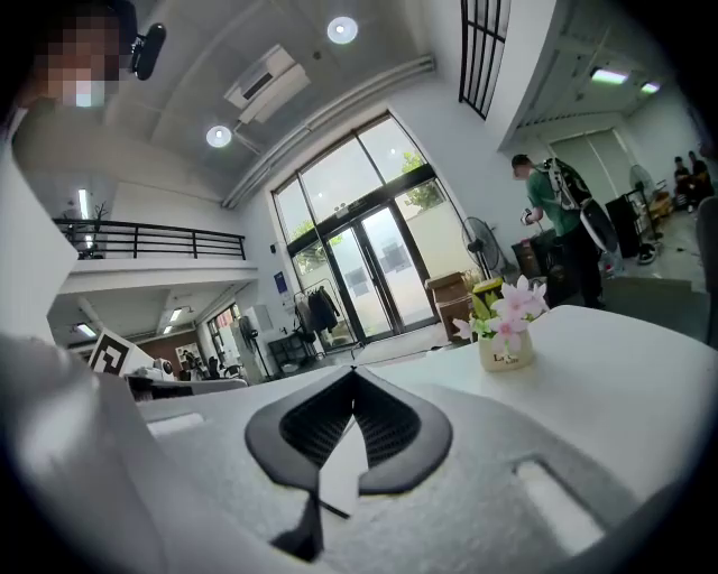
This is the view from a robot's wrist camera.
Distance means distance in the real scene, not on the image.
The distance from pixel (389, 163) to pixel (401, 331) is 3.28 metres.
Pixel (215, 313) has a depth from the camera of 5.22 metres.
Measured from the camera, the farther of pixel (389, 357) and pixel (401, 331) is pixel (401, 331).
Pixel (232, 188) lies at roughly 4.05 metres from the camera.
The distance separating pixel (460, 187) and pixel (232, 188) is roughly 5.76 metres.
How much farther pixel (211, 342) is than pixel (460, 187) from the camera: 3.22 metres.
